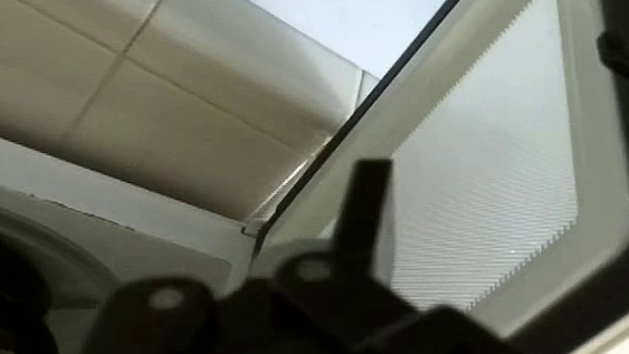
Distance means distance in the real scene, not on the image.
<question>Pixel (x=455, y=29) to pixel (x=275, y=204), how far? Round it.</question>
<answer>26 cm.</answer>
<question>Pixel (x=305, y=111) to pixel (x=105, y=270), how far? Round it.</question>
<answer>21 cm.</answer>
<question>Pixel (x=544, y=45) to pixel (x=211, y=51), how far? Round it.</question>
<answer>26 cm.</answer>
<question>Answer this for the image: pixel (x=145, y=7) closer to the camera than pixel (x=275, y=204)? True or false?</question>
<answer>True.</answer>
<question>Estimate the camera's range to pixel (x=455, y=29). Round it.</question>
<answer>46 cm.</answer>
